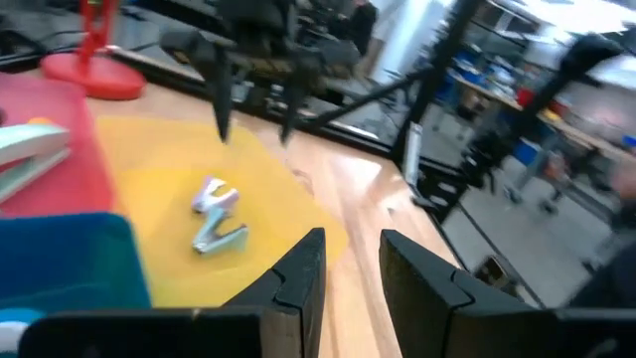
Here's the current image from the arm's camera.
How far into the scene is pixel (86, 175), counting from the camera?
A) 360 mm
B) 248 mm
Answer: A) 360 mm
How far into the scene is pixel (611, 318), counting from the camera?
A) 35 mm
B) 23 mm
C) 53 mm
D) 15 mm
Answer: A) 35 mm
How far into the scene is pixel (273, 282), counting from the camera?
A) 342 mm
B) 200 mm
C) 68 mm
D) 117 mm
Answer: C) 68 mm
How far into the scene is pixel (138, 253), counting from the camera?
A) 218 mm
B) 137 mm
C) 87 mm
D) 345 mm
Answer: A) 218 mm
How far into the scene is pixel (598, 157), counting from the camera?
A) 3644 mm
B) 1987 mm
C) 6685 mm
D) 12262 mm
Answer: A) 3644 mm
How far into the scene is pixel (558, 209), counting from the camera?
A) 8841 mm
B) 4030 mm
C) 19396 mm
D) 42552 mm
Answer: B) 4030 mm
